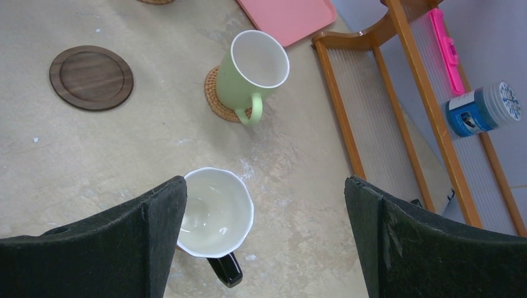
**Question:** Mirror this picture across its horizontal midline: is the wooden rack located at x=368, y=111 now right or left of centre?
**Answer:** right

**Question:** If the robot turned its wrist camera as little as possible so that the wooden rack located at x=368, y=111 just slipped out of view, would it turn right or left?
**Answer:** left

